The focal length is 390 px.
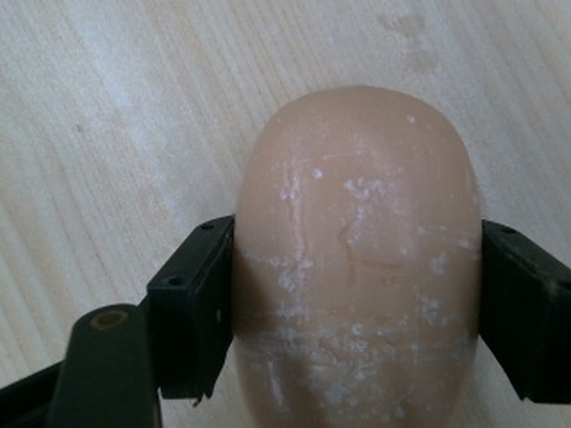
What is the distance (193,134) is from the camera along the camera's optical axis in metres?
0.11

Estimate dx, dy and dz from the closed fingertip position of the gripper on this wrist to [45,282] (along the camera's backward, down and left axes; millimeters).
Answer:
(-1, 13, 83)

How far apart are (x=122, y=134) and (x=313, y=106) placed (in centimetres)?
5.9

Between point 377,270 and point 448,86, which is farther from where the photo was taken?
point 448,86

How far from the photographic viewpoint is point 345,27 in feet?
0.34

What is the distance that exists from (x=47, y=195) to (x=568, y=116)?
145 mm

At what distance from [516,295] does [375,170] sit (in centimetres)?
3.5

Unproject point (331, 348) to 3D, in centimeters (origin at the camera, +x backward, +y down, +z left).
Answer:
(-6.8, 2.4, -0.8)

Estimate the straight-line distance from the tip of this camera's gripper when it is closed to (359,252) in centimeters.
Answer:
4.4

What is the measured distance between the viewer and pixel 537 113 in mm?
101

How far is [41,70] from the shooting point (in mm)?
109

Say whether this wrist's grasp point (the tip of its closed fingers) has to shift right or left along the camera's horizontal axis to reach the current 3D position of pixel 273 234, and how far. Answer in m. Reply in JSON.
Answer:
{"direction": "left", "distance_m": 0.019}

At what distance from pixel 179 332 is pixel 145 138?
0.204ft

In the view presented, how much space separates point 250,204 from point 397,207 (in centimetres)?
2.8

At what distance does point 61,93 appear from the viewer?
0.11 metres

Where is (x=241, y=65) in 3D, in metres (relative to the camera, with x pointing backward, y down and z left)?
(-0.106, -0.040, 0.012)

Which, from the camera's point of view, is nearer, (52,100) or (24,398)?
(24,398)

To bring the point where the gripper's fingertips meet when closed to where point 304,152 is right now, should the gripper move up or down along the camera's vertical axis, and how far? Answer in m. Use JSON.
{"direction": "up", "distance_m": 0.018}

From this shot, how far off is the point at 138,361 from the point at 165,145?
0.218 ft

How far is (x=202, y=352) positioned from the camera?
0.227 ft

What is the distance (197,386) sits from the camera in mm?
69

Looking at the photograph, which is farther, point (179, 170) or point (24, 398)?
point (179, 170)

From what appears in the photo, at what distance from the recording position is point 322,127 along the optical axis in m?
0.07

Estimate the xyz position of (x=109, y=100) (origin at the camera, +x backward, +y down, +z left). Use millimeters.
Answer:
(-109, -31, 47)

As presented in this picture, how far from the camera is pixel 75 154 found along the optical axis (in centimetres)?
11.0
